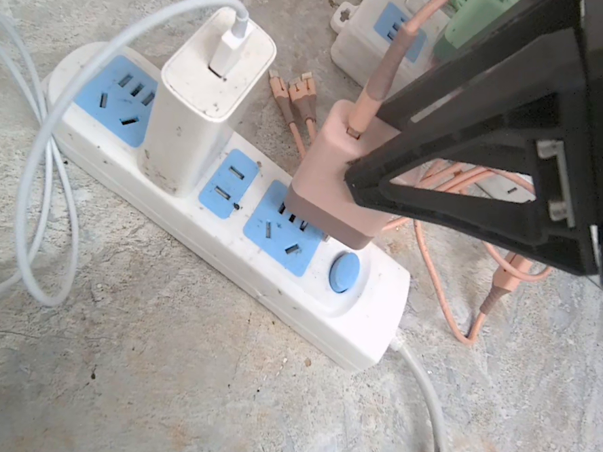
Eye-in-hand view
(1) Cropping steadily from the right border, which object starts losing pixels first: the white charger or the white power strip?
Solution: the white power strip
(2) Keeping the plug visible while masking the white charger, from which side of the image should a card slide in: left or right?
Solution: left
